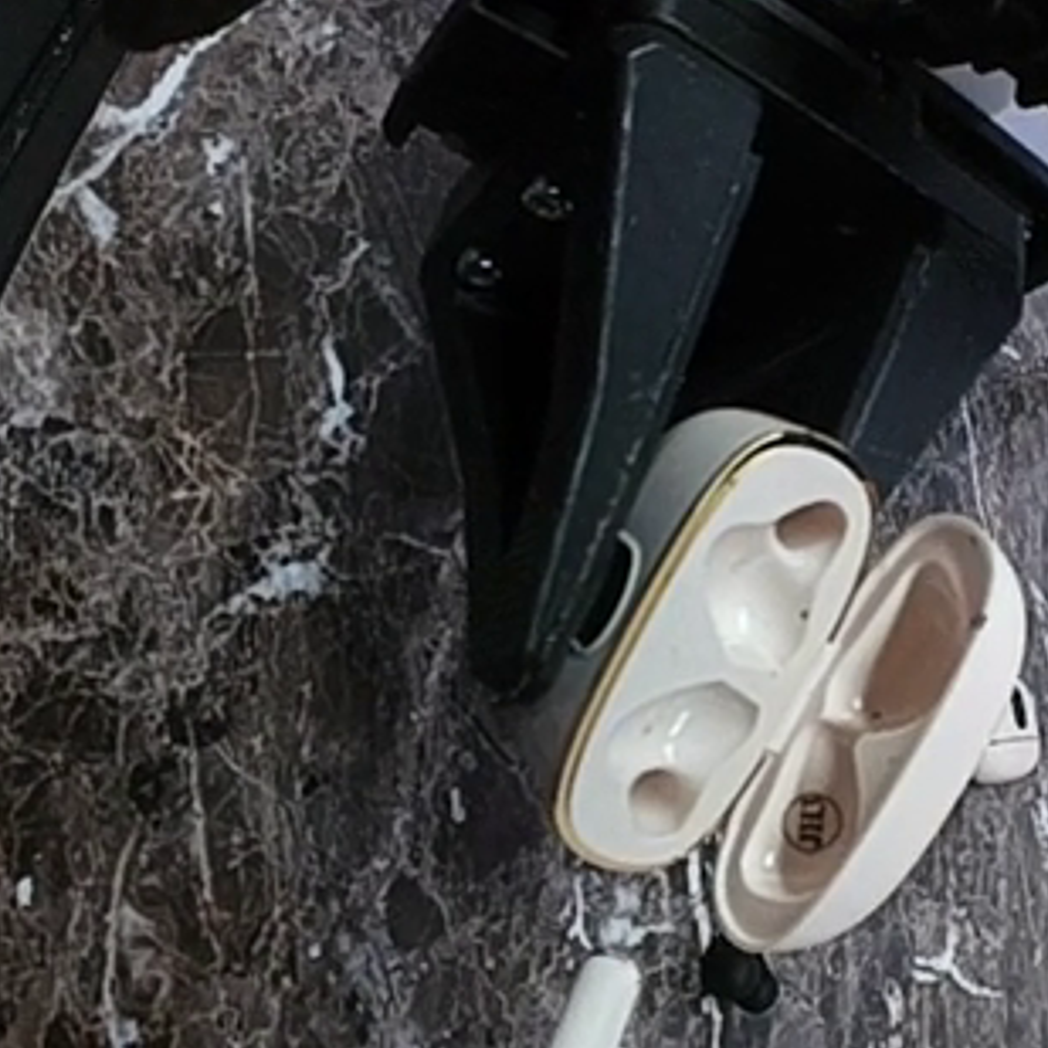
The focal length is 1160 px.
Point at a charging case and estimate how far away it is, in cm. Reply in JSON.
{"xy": [788, 700], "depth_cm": 12.8}
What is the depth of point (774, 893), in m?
0.124
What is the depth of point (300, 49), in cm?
29.2
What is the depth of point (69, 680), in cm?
20.7
